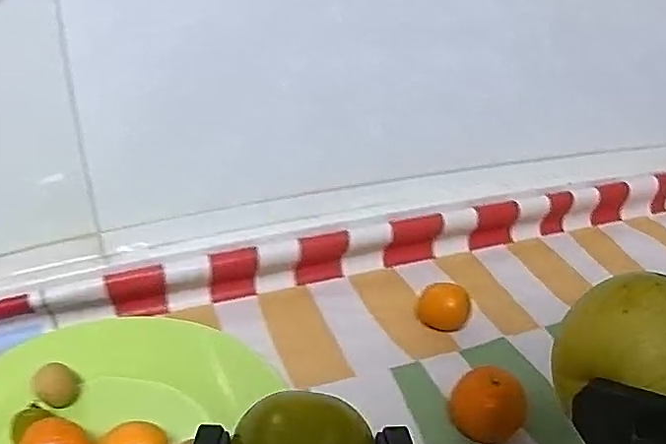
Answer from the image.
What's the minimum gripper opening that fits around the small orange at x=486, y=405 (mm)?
40 millimetres.
